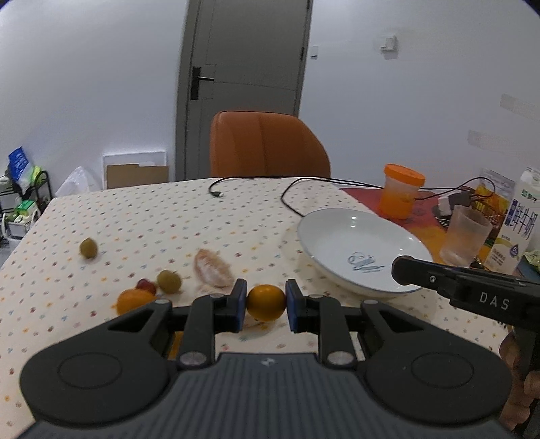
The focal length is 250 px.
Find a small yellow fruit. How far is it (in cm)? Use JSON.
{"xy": [265, 302], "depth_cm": 12.6}
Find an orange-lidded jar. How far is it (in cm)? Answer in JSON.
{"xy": [404, 182], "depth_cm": 48.3}
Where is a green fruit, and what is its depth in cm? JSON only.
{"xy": [88, 247], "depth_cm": 27.6}
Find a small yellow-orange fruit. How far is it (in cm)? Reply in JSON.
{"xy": [130, 299], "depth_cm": 19.7}
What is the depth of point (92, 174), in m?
1.415
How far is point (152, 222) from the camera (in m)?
0.383
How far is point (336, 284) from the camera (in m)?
0.284
